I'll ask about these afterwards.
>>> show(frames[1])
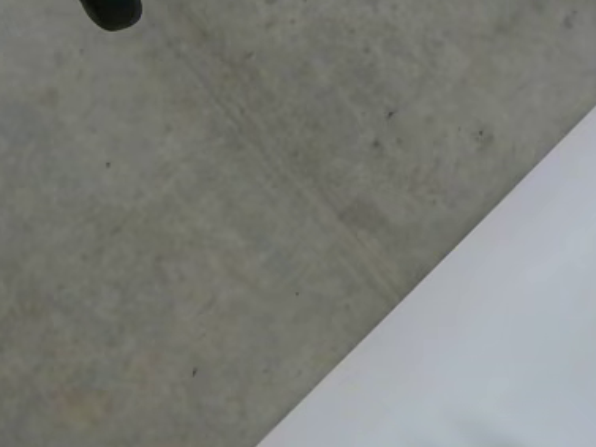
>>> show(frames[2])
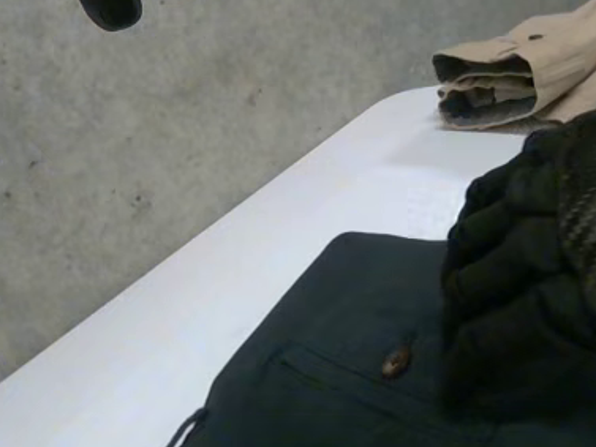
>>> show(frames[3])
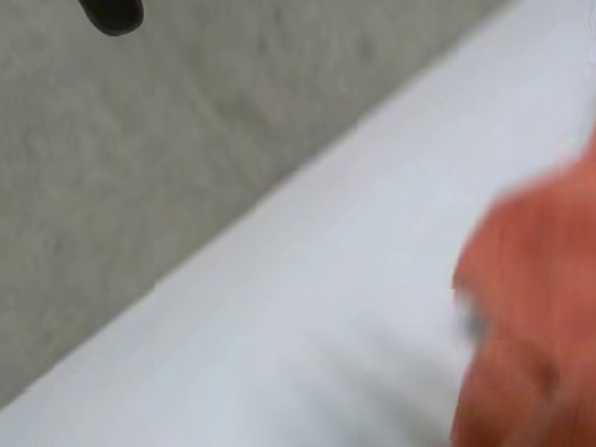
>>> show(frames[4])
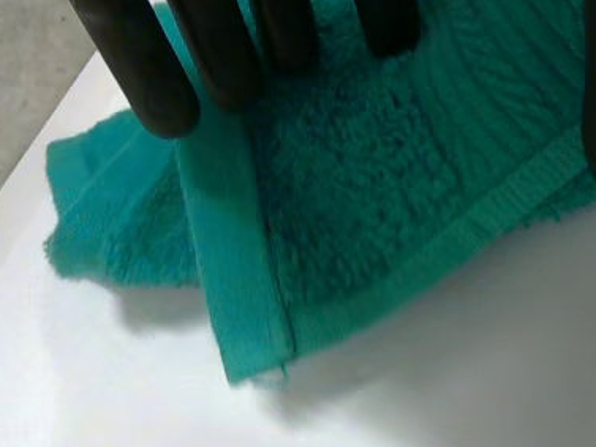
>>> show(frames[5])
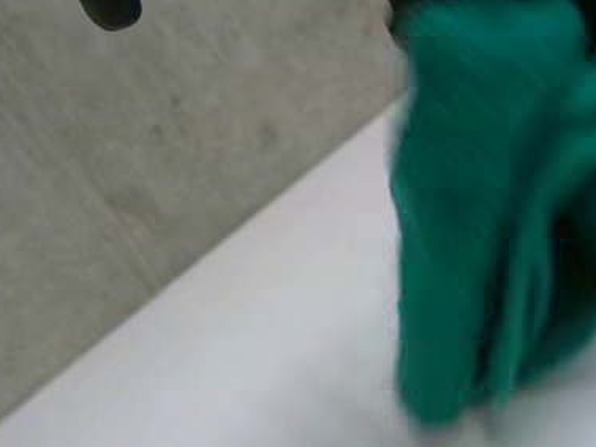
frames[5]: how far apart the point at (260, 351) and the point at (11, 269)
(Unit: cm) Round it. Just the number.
31
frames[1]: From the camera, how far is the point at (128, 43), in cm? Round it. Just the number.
65
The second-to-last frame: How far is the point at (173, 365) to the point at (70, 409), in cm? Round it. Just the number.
6
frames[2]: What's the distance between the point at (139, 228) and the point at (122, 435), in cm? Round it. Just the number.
32
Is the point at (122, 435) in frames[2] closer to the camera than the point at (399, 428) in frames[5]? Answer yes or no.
no
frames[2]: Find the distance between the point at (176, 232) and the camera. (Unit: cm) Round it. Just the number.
76
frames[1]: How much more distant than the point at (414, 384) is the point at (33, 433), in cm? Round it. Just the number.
11
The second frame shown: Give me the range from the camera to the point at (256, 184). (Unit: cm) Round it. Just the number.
83
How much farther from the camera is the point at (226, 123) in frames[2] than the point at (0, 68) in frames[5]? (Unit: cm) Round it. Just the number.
17
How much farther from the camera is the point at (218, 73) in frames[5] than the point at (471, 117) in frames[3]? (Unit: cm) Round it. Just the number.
15
